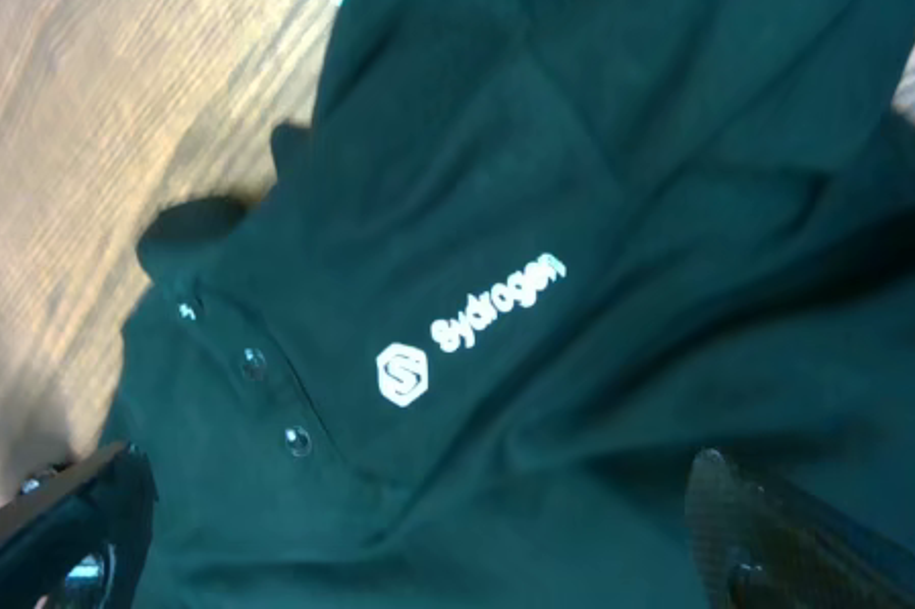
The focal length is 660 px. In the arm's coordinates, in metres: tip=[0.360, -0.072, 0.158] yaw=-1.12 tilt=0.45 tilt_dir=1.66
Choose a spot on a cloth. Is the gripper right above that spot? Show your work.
Cloth: pixel (612, 251)
Spot straight below the gripper: (597, 238)
Error right in the picture: about 0.004 m
Error up in the picture: about -0.005 m
Picture right, in the arm's axes = (cos(yaw), sin(yaw)) = (cos(-1.12), sin(-1.12)) = (0.436, -0.900)
Picture up, in the arm's axes = (-sin(yaw), cos(yaw)) = (0.900, 0.436)
Move = error right * picture right + error up * picture up = 0.004 * (0.436, -0.900) + (-0.005) * (0.900, 0.436) = (-0.003, -0.006) m
New position = tip + move = (0.360, -0.072) + (-0.003, -0.006) = (0.357, -0.078) m
Length of the move = sqrt((-0.003)^2 + (-0.006)^2) = 0.007 m
Lined up (within 0.02 m)? 0.007 < 0.02, so yes
